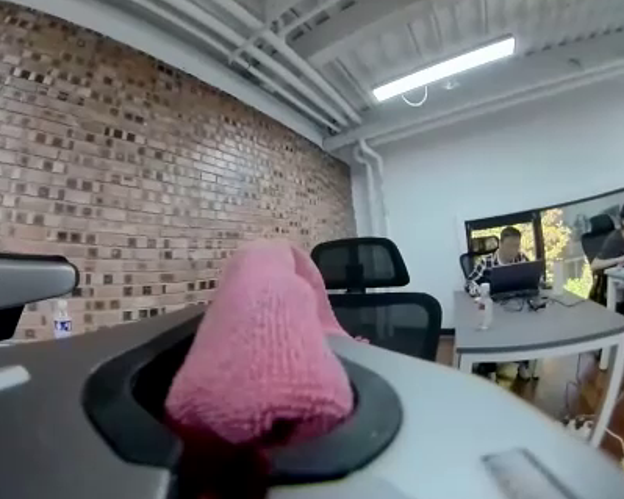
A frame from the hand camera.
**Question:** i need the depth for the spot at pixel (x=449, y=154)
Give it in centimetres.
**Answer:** Approx. 264 cm

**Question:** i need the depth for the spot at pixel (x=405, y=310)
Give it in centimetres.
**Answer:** Approx. 75 cm

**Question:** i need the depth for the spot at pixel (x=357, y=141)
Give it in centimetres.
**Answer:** Approx. 264 cm

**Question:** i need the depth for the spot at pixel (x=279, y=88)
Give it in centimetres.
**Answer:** Approx. 165 cm

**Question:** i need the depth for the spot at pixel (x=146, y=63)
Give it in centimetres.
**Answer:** Approx. 84 cm

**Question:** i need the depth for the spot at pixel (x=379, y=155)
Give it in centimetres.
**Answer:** Approx. 290 cm

